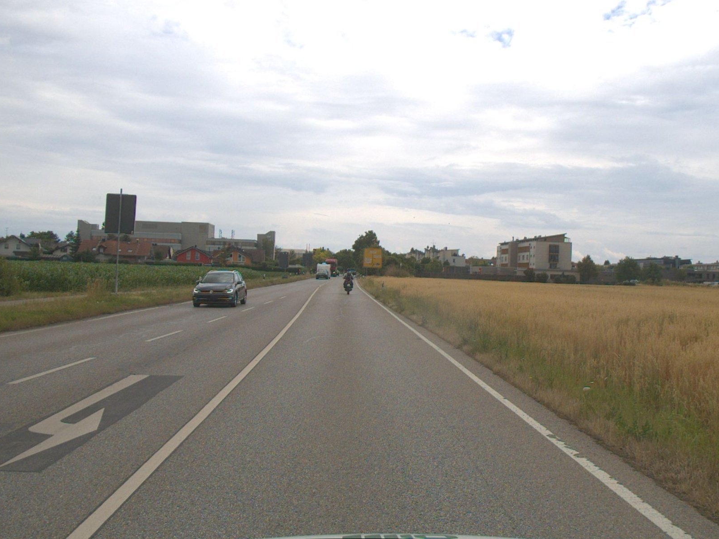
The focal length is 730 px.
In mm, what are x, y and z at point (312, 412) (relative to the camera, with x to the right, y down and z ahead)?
(-521, 1526, 8162)

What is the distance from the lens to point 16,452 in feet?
19.9

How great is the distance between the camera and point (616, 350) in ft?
37.6

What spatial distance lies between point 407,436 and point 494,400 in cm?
258

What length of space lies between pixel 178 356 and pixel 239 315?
1309 cm

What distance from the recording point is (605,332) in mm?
12596

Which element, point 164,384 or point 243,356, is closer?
point 164,384

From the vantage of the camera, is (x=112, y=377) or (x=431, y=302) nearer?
(x=112, y=377)

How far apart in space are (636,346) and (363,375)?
165 inches

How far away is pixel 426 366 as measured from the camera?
12615mm

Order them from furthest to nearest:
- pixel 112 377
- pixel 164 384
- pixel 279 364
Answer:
pixel 279 364 > pixel 112 377 > pixel 164 384

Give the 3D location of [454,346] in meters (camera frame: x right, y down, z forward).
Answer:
(2.10, 1.62, 15.95)

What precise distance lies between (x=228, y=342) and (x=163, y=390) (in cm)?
664

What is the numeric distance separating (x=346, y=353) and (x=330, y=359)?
1118 millimetres

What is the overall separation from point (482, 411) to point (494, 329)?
28.2ft

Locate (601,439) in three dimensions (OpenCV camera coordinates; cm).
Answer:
(234, 156, 700)

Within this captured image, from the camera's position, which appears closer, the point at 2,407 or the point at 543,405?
the point at 2,407

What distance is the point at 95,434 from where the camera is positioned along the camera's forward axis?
6844mm

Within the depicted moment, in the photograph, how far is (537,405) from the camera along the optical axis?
893 centimetres

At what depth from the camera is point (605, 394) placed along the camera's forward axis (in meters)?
8.91

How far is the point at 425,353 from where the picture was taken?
14.7 meters

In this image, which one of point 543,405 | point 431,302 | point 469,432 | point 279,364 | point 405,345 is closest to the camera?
point 469,432

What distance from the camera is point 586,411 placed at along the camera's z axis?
7.96 metres
